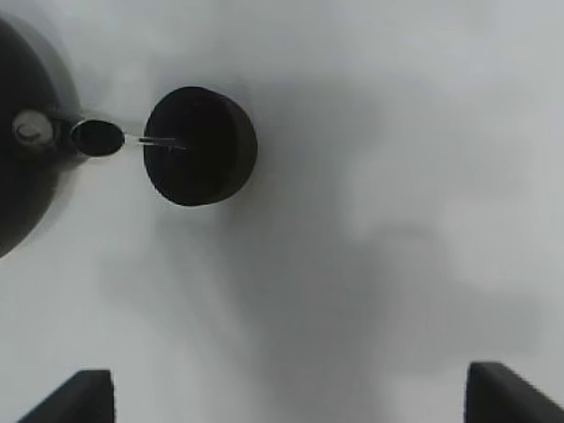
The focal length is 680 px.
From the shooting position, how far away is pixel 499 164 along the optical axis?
0.262 metres

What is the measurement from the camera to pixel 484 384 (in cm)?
10.7

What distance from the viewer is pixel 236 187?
0.973 feet

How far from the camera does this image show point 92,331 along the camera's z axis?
13.92 inches

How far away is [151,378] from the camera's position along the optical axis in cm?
33.8

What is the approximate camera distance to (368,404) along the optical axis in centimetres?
28.6

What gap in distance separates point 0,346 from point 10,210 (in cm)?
12.4

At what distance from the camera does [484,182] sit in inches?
10.41

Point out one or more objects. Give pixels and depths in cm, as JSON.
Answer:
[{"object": "teacup", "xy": [198, 148], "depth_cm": 30.0}]

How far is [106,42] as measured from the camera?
1.119ft

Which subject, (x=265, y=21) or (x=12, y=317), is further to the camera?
(x=12, y=317)

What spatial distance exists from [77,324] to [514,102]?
0.791 feet

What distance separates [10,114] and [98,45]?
0.252 ft

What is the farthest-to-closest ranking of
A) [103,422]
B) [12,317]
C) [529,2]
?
[12,317] → [529,2] → [103,422]

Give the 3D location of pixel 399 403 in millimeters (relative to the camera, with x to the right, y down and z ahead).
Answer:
(49, 80, 280)

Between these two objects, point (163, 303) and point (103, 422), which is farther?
point (163, 303)

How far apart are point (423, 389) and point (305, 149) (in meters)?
0.112

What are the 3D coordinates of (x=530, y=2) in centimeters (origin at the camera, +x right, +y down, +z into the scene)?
(9.2, -7.7, 25.7)
